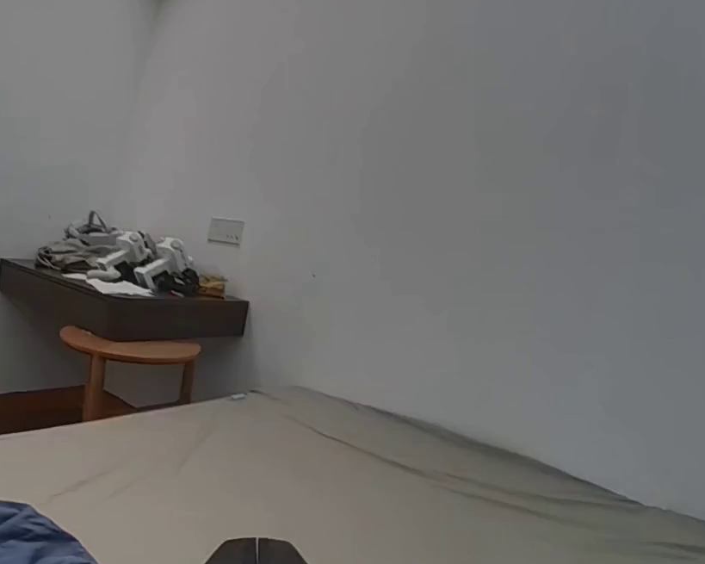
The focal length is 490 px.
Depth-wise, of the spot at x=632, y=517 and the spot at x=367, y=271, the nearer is the spot at x=632, y=517.
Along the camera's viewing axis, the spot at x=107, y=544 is 0.55 m out.
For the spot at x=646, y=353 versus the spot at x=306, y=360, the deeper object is the spot at x=306, y=360.
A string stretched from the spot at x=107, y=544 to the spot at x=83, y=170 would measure 1.98 m.
